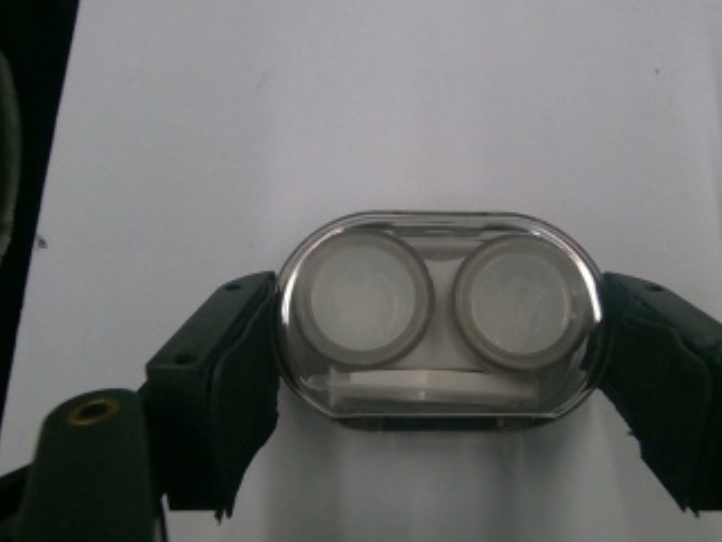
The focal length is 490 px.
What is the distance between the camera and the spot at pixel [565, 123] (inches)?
Maybe 4.7in.
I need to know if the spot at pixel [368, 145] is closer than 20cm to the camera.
Yes
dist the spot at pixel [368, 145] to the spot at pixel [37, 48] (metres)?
That's roughly 0.160m.
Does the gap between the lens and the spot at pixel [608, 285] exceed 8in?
No
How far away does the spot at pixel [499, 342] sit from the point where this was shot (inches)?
Approximately 3.1in.
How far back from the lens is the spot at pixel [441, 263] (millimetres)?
Its depth is about 86mm.
